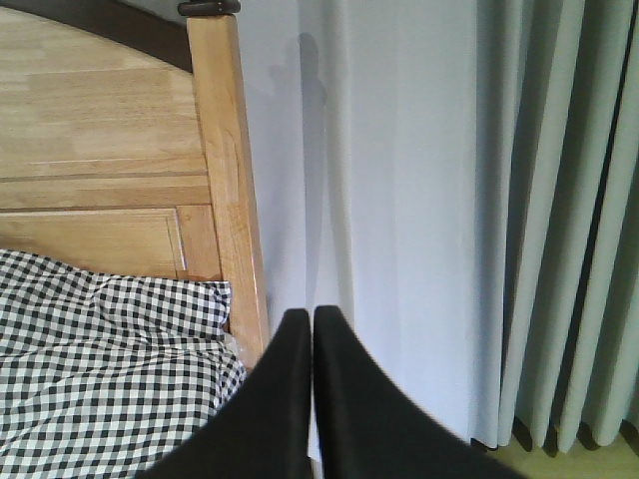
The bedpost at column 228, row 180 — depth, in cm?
about 78.5 cm
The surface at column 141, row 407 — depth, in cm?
about 64.8 cm
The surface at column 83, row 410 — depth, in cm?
about 63.6 cm
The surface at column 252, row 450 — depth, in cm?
about 6.5 cm
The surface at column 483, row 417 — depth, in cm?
about 116.9 cm
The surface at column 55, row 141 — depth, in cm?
about 81.2 cm
